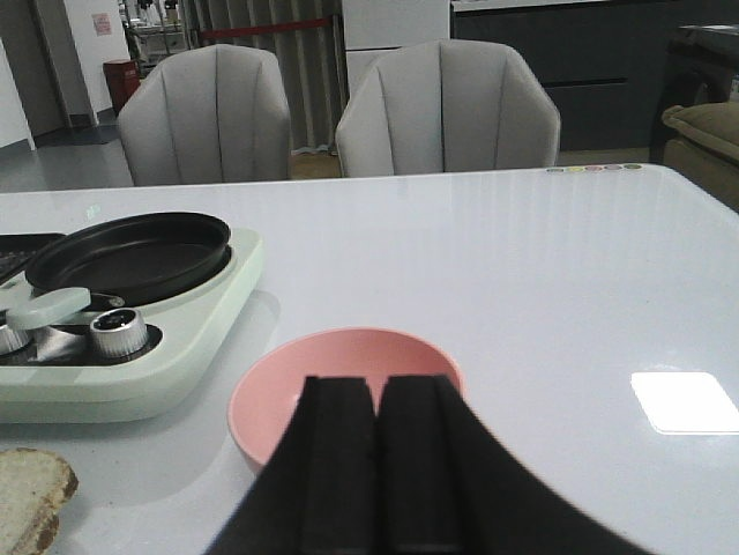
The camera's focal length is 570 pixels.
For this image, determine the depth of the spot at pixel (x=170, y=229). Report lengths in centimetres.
Estimated at 57cm.

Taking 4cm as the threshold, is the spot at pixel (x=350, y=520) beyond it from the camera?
yes

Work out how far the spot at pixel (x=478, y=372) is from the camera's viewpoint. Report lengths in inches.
About 17in from the camera.

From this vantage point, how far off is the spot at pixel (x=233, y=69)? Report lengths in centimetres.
Close to 162cm.

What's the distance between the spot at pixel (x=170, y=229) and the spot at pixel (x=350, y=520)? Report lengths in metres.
About 0.54m apart.

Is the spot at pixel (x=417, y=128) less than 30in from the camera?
no

